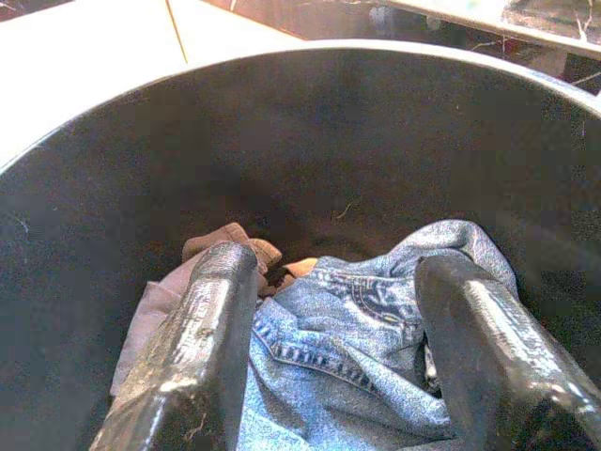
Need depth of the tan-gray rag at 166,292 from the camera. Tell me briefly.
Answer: Estimated at 26.4 cm.
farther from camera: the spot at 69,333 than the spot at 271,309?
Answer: no
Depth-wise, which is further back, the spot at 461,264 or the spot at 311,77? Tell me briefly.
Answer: The spot at 311,77 is the more distant one.
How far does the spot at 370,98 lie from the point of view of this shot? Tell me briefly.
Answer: About 23.3 cm from the camera.
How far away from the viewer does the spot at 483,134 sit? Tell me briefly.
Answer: That's 21.4 cm.
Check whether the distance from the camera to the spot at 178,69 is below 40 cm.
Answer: yes
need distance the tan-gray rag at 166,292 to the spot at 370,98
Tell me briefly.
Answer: About 18.5 cm apart.
